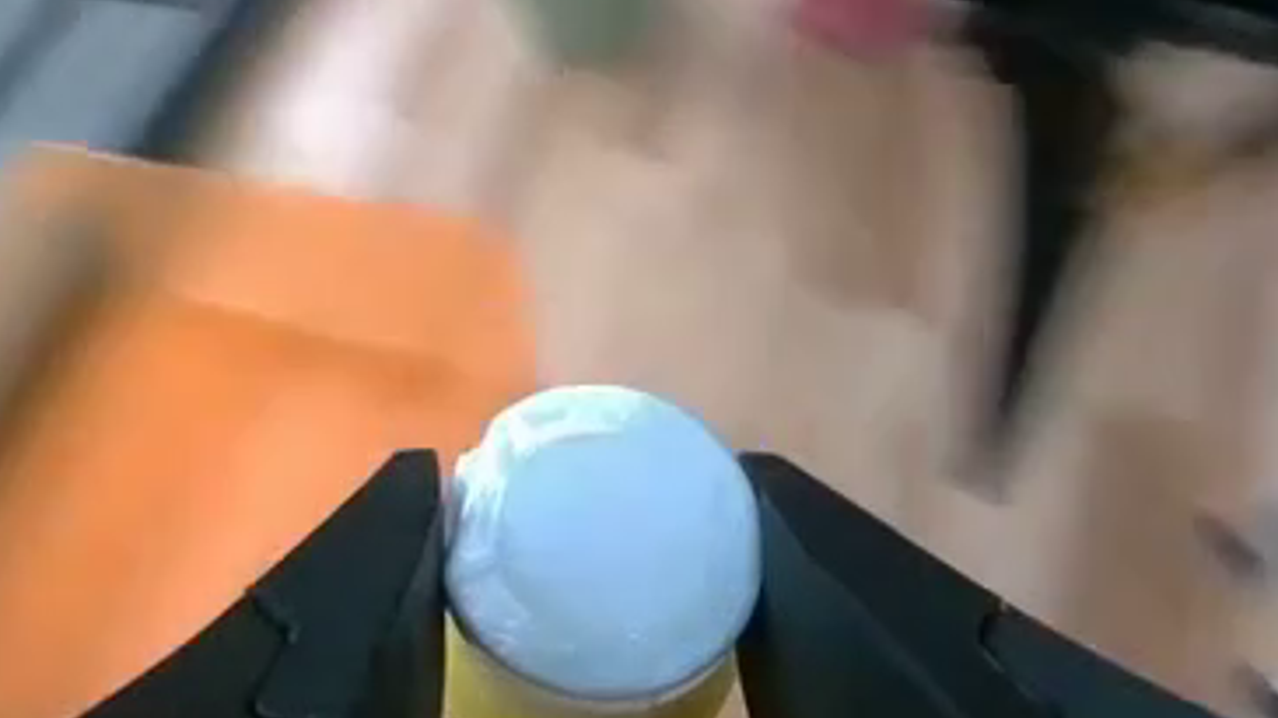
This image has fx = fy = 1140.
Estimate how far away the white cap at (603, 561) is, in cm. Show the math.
Actual size ~ 2.6 cm
Endpoints: (603, 390), (603, 698)
Size in pixels = 698 - 390 = 308 px
Depth = focal length * actual size / size in pixels = 1140 * 2.6 / 308 = 9.6 cm
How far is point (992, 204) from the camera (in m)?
0.339
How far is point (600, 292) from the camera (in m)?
0.358
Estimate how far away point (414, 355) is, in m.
0.363
